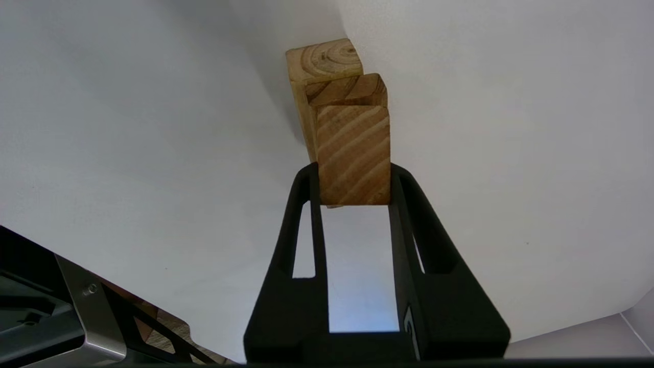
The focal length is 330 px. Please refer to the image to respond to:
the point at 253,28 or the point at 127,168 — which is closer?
the point at 253,28

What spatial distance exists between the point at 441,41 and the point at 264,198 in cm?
13.3

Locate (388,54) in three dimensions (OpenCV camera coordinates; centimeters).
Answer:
(2.7, -6.4, 15.6)

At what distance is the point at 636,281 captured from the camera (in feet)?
1.530

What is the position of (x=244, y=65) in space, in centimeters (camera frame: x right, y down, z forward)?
(-3.9, -5.5, 14.7)

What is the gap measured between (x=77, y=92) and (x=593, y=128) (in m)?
0.298

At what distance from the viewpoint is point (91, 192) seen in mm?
182

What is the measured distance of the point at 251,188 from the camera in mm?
202

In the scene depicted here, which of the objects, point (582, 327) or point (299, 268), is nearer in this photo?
point (299, 268)

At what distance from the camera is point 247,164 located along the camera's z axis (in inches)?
7.38

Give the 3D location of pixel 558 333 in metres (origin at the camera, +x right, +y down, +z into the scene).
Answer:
(0.411, 0.263, 0.592)

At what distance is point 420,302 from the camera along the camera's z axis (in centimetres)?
7.2

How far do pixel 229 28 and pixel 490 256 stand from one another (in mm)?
307

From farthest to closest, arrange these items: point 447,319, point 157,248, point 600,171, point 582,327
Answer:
point 582,327
point 600,171
point 157,248
point 447,319

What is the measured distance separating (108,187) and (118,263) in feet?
0.252

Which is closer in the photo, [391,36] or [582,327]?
[391,36]

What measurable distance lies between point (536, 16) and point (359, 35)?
8.7cm

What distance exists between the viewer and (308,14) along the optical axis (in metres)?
0.137

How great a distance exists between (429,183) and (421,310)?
169 millimetres

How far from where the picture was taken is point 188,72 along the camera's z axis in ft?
0.476

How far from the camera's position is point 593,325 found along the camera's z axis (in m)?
0.581

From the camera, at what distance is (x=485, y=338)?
2.56 inches

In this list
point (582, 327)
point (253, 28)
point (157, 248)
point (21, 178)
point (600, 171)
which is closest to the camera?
point (253, 28)
